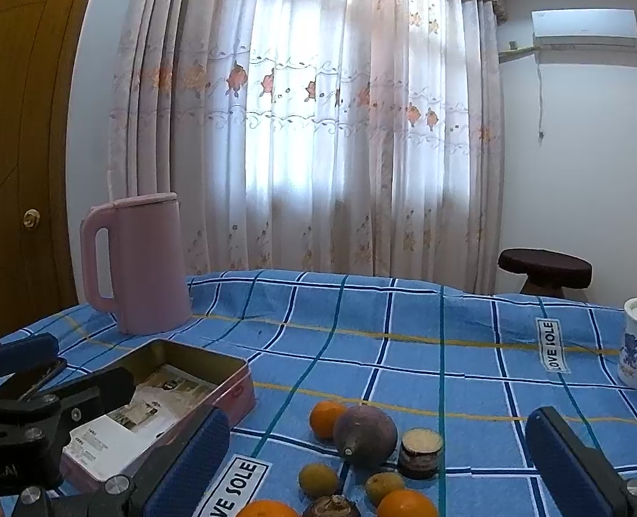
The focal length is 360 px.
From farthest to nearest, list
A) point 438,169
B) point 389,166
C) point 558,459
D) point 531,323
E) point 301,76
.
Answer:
point 438,169, point 389,166, point 301,76, point 531,323, point 558,459

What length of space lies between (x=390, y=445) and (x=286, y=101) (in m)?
1.349

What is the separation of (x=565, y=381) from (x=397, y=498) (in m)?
0.287

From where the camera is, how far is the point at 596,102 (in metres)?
1.724

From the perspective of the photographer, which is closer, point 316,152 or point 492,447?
point 492,447

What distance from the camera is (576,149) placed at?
1906mm

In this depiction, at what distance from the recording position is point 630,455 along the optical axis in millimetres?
189

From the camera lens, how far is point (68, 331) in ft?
1.595

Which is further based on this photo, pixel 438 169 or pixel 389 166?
pixel 438 169

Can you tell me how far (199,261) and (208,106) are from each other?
545 millimetres

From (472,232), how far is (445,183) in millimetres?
385

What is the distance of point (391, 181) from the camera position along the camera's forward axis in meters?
1.678

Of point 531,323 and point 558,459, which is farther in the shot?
point 531,323

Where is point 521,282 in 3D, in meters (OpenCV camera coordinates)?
(1.366, 0.137, 2.149)

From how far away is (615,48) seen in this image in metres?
1.494

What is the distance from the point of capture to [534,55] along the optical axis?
200.4 centimetres

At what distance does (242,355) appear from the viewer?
1.465 ft

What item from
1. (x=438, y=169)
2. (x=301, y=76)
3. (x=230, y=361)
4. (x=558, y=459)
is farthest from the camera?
(x=438, y=169)

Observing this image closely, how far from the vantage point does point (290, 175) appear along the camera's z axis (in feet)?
4.642

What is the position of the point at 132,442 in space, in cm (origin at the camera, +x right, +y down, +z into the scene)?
(-18.3, 16.2, 27.3)

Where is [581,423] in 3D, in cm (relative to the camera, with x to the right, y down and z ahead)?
(25.0, 15.5, 25.0)

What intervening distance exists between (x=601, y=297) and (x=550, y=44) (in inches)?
74.03

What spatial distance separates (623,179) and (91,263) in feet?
8.664
